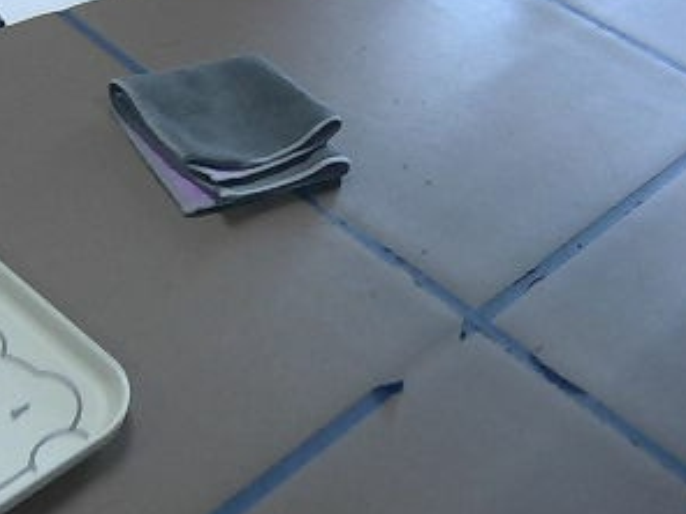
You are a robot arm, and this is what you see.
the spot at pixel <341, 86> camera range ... 798 millimeters
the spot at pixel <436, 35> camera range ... 884 millimeters
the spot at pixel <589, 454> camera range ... 566 millimeters
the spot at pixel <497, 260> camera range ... 675 millimeters
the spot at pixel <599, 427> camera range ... 584 millimeters
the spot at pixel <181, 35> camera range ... 810 millimeters
